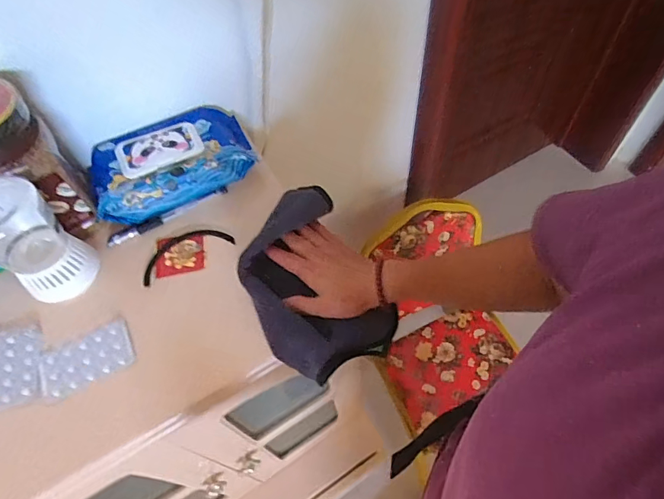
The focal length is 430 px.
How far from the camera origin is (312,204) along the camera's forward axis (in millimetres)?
524

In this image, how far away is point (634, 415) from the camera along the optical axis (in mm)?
186

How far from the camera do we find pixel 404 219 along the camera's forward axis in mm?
888

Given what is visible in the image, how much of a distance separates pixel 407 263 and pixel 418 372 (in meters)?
0.63

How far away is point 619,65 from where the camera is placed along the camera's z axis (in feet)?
3.97

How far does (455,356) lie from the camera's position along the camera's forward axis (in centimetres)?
102.2

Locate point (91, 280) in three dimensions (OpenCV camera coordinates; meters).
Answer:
(-0.261, 0.033, 0.513)

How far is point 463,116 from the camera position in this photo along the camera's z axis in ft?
4.21

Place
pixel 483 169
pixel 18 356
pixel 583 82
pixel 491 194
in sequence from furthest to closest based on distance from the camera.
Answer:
1. pixel 491 194
2. pixel 483 169
3. pixel 583 82
4. pixel 18 356

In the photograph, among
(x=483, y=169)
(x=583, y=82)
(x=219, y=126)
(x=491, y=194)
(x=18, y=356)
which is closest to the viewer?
(x=18, y=356)

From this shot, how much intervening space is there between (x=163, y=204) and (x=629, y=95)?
146.6 cm

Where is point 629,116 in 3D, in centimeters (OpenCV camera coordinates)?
(102.4, -45.6, 137.5)

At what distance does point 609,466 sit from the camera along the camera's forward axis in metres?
0.19

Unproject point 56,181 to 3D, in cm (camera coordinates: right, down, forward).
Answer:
(-28.4, -7.2, 48.3)

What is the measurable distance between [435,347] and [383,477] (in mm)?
415

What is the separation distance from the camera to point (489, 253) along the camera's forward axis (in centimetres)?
44.2

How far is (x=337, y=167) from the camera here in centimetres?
97.9

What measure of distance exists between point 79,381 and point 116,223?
0.18 m

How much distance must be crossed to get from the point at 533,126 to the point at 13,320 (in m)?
1.55

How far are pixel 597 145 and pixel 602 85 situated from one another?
0.28 metres

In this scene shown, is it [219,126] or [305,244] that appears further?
[219,126]

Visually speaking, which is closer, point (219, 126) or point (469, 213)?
point (219, 126)

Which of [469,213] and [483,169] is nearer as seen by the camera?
[469,213]
